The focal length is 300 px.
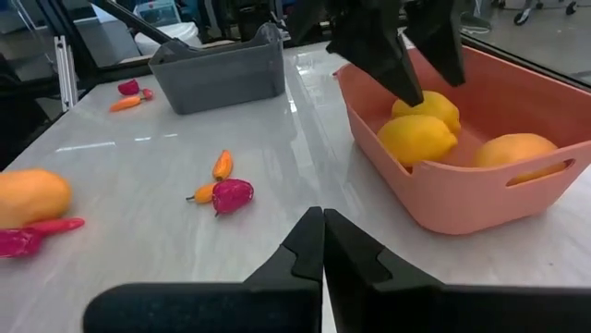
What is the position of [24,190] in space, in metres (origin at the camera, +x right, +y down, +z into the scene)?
(-0.252, 0.021, 0.275)

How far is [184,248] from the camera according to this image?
0.852 feet

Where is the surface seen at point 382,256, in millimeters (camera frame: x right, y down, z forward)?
(20, 21, 70)

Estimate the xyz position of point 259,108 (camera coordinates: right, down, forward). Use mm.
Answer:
(-56, -89, 450)

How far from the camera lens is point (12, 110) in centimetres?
65.5

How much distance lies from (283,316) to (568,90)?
28.8 cm

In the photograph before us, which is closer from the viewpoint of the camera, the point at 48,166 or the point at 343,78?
the point at 343,78

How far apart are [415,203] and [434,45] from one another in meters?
0.141

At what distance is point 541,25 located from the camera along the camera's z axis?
8.121 ft

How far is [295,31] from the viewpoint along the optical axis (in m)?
0.206

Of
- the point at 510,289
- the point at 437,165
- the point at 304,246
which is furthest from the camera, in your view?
the point at 437,165

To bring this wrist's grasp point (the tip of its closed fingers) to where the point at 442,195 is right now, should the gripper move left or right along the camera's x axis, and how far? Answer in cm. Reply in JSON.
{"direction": "right", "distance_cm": 8.7}

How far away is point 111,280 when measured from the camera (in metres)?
0.242

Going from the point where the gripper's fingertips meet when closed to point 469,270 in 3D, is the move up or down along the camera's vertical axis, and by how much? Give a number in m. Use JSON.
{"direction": "down", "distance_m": 0.054}

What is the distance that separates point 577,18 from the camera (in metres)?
2.473

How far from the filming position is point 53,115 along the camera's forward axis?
0.677 meters

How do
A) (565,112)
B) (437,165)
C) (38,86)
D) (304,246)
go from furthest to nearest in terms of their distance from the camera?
(38,86) → (565,112) → (437,165) → (304,246)

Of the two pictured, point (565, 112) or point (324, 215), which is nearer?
point (324, 215)

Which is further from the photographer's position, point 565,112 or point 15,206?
point 15,206

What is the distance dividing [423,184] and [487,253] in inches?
3.02

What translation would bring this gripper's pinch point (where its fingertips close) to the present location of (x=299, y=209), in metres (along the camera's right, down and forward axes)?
(-0.008, 0.020, 0.170)

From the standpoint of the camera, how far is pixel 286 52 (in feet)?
2.137

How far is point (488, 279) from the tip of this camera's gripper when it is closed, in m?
0.164

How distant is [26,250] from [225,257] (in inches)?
7.02

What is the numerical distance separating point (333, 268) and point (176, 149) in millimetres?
350

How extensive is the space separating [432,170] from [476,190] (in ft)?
0.101

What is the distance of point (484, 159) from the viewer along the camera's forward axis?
22.9cm
